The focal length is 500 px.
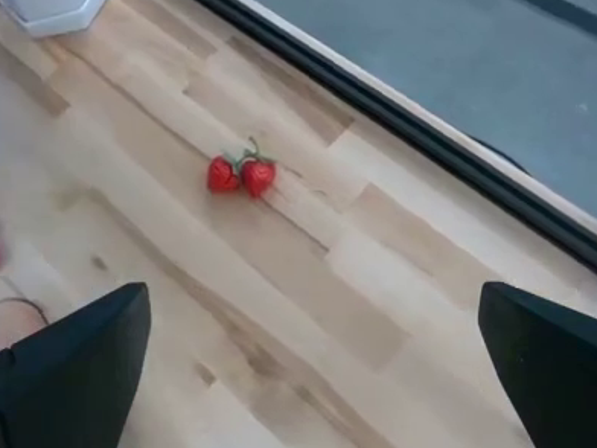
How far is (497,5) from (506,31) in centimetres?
11.5

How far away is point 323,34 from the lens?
5.468 ft

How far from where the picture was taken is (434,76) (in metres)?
1.573

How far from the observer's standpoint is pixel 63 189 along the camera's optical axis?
0.487 meters

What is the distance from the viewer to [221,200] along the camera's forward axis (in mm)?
468

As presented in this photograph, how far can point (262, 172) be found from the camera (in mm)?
447

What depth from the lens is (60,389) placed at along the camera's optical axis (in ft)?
0.224

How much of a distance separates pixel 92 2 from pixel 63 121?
0.149 m

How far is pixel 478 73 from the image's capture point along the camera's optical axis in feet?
5.146

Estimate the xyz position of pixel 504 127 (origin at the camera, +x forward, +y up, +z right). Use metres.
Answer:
(1.488, 0.287, 0.611)

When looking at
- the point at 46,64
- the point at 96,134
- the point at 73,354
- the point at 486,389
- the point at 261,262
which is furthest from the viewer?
the point at 46,64

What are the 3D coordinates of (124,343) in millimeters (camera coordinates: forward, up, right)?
(90, -22, -32)

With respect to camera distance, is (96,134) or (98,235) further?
(96,134)

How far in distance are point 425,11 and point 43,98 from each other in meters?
1.474

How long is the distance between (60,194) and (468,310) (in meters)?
0.396

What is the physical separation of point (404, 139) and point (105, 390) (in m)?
0.428

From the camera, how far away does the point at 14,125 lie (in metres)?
0.521

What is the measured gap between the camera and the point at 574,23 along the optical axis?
5.317 ft

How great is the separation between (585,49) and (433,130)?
143.8 cm

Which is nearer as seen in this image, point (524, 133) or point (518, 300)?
point (518, 300)

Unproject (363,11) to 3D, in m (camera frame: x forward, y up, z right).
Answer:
(1.704, 0.730, 0.221)

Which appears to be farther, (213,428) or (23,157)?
(23,157)

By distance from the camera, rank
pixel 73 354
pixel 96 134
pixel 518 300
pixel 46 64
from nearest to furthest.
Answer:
pixel 73 354 < pixel 518 300 < pixel 96 134 < pixel 46 64
